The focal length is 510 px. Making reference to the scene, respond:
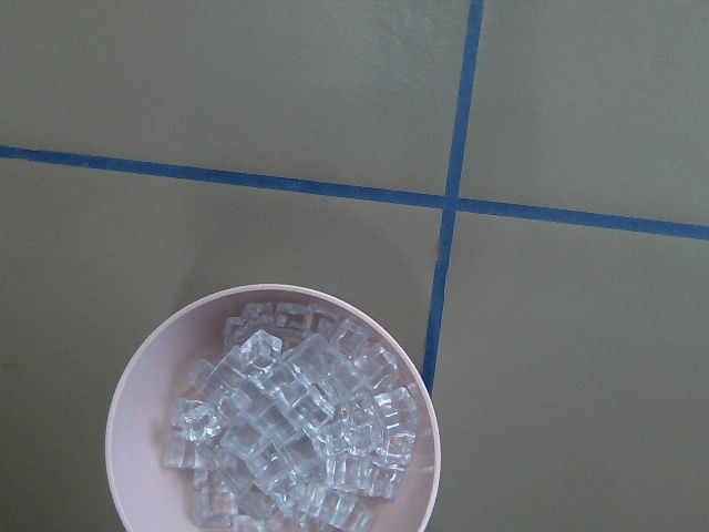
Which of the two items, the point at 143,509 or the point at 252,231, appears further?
the point at 252,231

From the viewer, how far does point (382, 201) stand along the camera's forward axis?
1.297ft

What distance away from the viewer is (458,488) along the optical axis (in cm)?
39.4

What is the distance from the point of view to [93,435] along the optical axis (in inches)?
16.25

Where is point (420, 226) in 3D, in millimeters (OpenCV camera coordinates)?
(50, -29, 394)

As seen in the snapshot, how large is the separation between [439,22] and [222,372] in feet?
1.00

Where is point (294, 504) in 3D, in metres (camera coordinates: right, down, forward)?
(-0.041, 0.162, 0.344)

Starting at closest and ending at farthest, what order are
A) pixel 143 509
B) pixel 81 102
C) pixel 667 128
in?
pixel 143 509
pixel 667 128
pixel 81 102

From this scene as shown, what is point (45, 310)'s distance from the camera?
0.41 metres

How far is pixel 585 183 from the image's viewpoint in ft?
1.26

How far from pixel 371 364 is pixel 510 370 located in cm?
12.0

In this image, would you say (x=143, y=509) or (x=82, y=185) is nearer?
(x=143, y=509)

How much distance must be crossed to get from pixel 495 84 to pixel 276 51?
171 mm

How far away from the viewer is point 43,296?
0.41m

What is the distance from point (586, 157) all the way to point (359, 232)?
180 millimetres

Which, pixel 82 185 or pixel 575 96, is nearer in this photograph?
pixel 575 96

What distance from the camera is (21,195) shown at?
0.41 meters

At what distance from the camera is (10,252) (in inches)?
16.38

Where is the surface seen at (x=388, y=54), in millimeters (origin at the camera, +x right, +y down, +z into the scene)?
(25, -161, 394)

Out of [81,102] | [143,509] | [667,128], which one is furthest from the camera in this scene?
[81,102]

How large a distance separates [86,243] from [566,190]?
0.38m

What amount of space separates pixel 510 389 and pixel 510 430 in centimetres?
3.1

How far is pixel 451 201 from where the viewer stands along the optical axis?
0.39m
